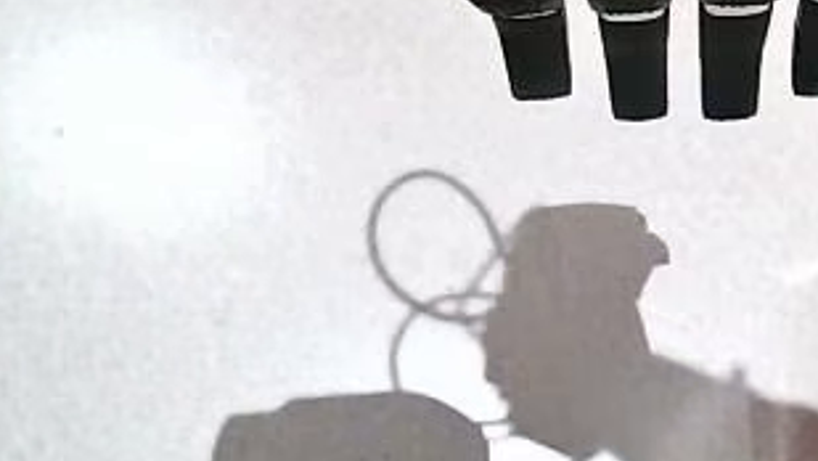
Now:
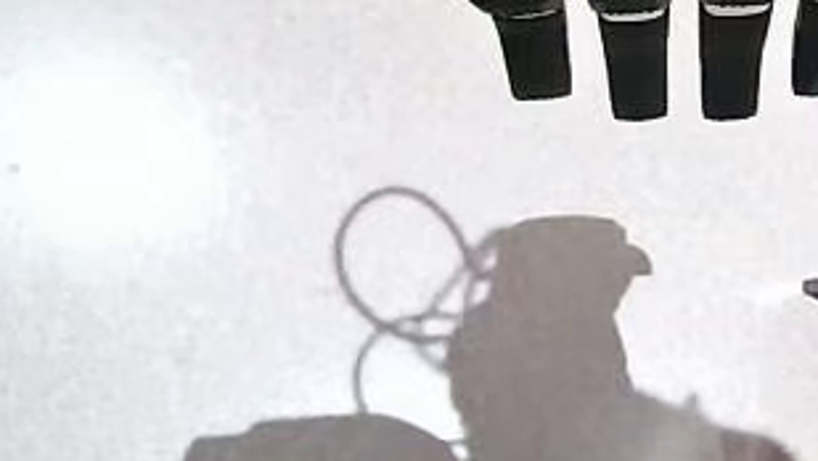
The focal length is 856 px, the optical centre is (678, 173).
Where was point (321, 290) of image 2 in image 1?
[357, 258]
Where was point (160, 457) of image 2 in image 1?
[198, 415]
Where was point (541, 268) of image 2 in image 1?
[568, 252]
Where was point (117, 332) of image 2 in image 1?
[158, 293]
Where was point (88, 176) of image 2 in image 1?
[131, 140]
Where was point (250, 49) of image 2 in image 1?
[288, 18]
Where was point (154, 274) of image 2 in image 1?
[194, 237]
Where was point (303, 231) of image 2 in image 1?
[338, 199]
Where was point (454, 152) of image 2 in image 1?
[487, 123]
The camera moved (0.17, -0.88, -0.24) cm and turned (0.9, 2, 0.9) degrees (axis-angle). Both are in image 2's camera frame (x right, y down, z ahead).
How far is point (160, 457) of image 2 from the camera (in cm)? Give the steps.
Match in image 1: (198, 415)
Lens distortion: small
With the camera's turn undone = (198, 415) rotated by (-0.9, -2, -0.9) degrees = (160, 443)
Shift in y = 443 − 457 = -14 px
Pixels from centre = 443 − 173 = 270 px
Depth = (focal length × move down − pixels from centre × move ahead) ÷ shift = (856 × (-0.88) − 270 × (-0.24)) ÷ (-14) = (-753.28 − (-64.8)) ÷ (-14) = -688.48 ÷ (-14) = 49.2 cm
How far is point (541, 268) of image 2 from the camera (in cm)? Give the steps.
Match in image 1: (568, 252)
Lens distortion: small
With the camera's turn undone = (568, 252) rotated by (-0.9, -2, -0.9) degrees = (539, 268)
Shift in x = 539 − 541 = -2 px, too small to triangulate
Depth ≈ 57.8 cm
